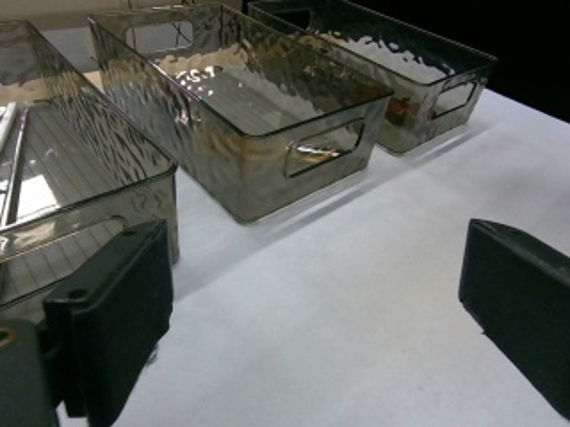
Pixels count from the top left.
hey which is further back, the spot at pixel 415,233 or the spot at pixel 430,161 -> spot at pixel 430,161
Which is nearer in depth, the spot at pixel 227,187 or the spot at pixel 472,392? -> spot at pixel 472,392
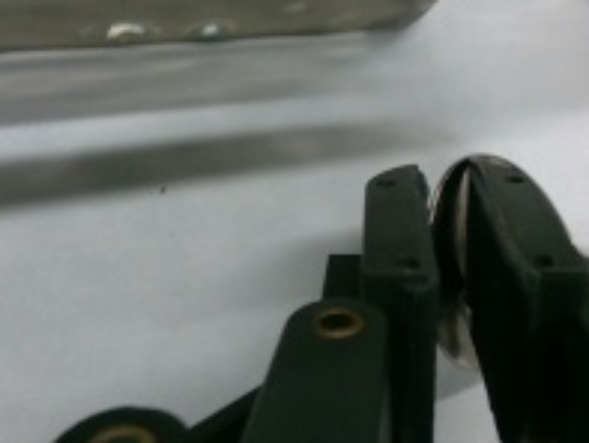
hey which is further back, the spot at pixel 494,100 or the spot at pixel 130,136 -> spot at pixel 494,100
Which is nearer in depth, the spot at pixel 506,118 or the spot at pixel 527,399? -> spot at pixel 527,399
